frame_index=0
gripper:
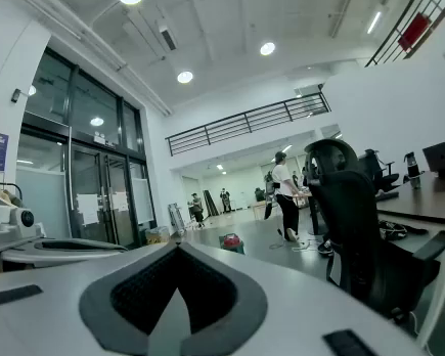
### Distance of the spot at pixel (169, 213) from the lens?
476 centimeters

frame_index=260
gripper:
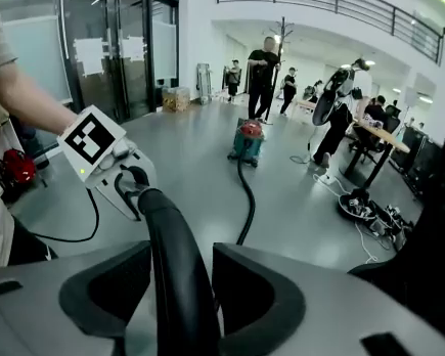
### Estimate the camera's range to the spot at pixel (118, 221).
100 centimeters

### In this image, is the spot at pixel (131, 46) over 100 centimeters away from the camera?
yes

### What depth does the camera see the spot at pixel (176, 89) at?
299 centimeters

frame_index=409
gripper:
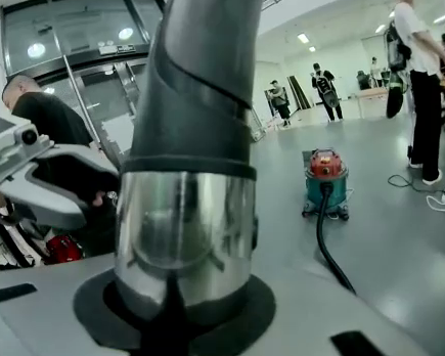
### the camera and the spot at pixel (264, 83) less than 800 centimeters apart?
yes

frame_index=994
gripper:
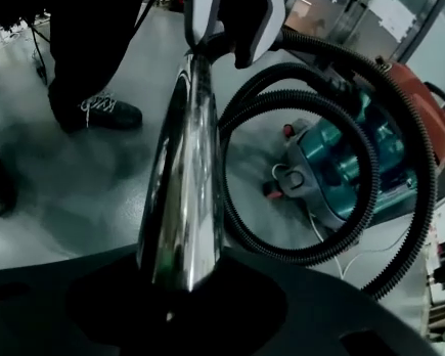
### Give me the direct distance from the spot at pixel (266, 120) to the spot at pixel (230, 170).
32 centimeters

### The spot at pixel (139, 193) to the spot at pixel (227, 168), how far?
25 centimeters

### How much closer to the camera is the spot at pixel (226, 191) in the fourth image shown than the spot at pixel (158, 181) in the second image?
106 centimeters

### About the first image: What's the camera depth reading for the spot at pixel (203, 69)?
502 centimeters

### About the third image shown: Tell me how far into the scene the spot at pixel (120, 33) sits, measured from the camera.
182 centimeters

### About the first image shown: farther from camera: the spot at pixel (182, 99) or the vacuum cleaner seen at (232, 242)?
the spot at pixel (182, 99)

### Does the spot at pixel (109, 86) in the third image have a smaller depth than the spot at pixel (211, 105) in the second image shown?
yes

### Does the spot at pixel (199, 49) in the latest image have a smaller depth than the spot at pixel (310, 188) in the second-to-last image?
yes

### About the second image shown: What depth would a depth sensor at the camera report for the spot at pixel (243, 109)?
417 centimeters

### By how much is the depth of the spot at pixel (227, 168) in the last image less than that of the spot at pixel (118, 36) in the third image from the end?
112 centimeters

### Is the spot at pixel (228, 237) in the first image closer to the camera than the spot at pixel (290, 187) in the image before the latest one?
no

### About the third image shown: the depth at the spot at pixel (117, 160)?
198 centimeters

